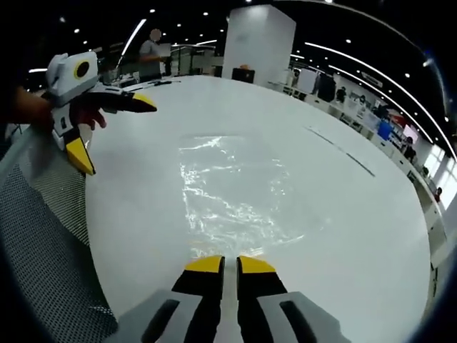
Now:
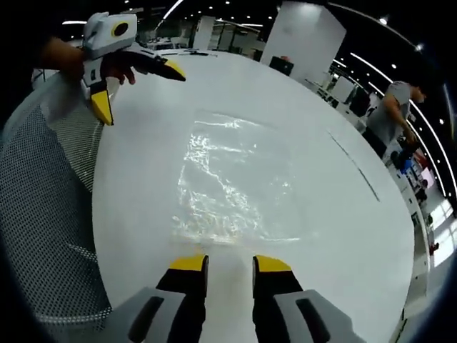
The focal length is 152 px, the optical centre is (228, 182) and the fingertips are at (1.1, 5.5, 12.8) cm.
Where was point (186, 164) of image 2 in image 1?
[184, 193]
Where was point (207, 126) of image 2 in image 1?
[192, 151]
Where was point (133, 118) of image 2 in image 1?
[114, 162]
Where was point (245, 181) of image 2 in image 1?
[243, 194]
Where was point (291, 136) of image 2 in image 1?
[274, 139]
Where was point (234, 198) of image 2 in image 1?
[244, 212]
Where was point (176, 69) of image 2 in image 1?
[145, 101]
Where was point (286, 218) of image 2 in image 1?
[296, 216]
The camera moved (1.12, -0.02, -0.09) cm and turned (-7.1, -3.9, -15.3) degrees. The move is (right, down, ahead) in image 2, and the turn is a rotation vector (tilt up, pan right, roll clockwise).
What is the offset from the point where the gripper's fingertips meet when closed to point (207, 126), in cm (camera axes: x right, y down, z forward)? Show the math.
In image 1: (192, 151)
Lens distortion: small
Without the rotation = (192, 151) rotated by (7.1, 3.9, 15.3) degrees = (214, 124)
Disparity in x = 214 − 207 = 7 px, too small to triangulate
Estimated depth ≈ 24.2 cm
Right of the camera ≈ -3.5 cm
Down from the camera ≈ -9.3 cm
Offset = (right, down, depth) − fingertips = (-3.5, -9.3, 24.2) − (1.1, 5.5, 12.8) = (-4.6, -14.8, 11.4) cm
Would closing now pinch that exact spot? no
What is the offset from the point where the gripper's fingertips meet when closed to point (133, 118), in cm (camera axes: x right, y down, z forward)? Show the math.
In image 1: (114, 162)
Lens distortion: too large to triangulate
Estimated depth ≈ 21.6 cm
Right of the camera ≈ -17.1 cm
Down from the camera ≈ -11.3 cm
Offset = (right, down, depth) − fingertips = (-17.1, -11.3, 21.6) − (1.1, 5.5, 12.8) = (-18.2, -16.8, 8.8) cm
Would closing now pinch that exact spot? no
